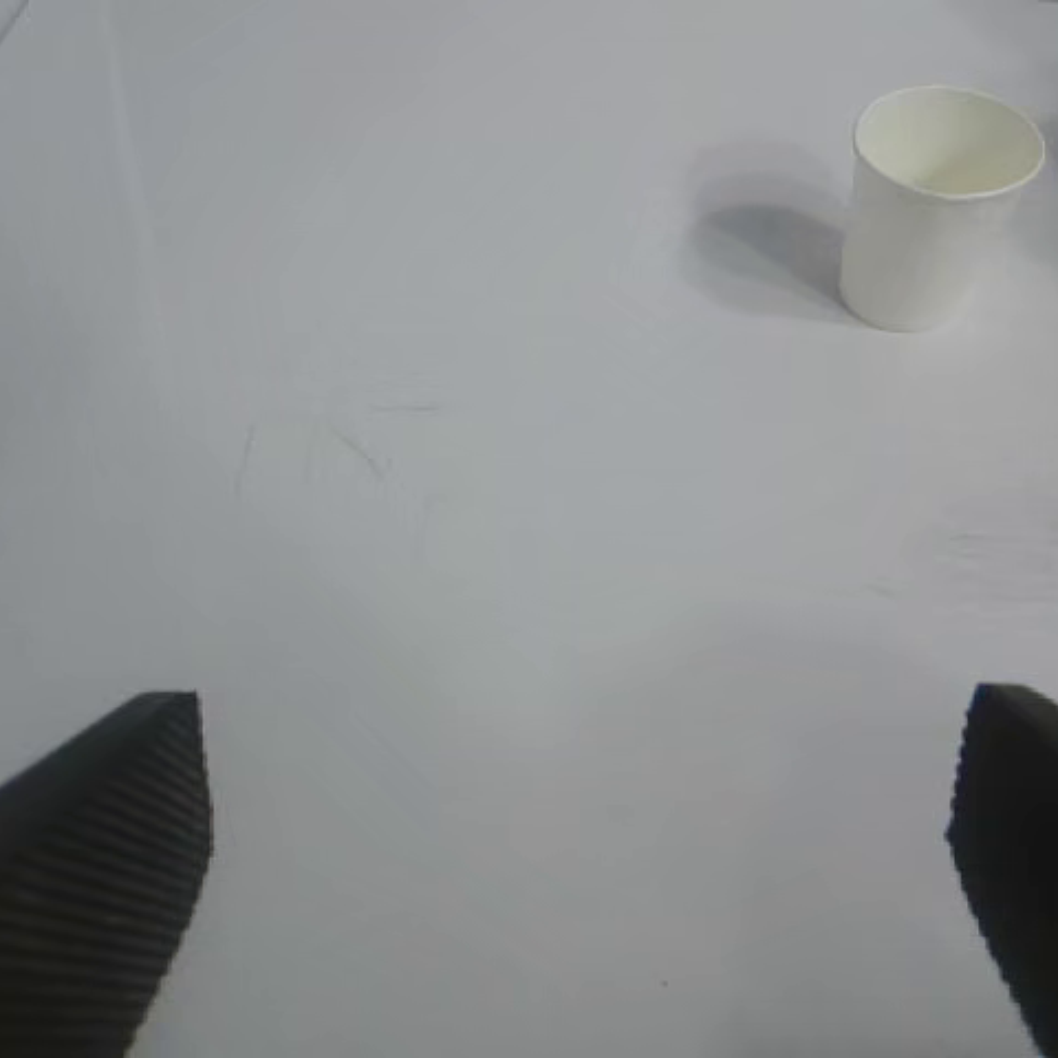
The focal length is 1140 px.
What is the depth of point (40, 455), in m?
0.456
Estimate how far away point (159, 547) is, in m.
0.431
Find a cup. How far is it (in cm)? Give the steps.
Location: (944, 155)
Edge pixels: (857, 166), (993, 246)
Span in the image = sqrt((993 - 857)^2 + (246 - 166)^2) = 158 px
True span: about 6.7 cm
Distance = focal length * true span / span in the image = 1140 * 6.7 / 158 = 48.3 cm
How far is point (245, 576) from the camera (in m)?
0.424
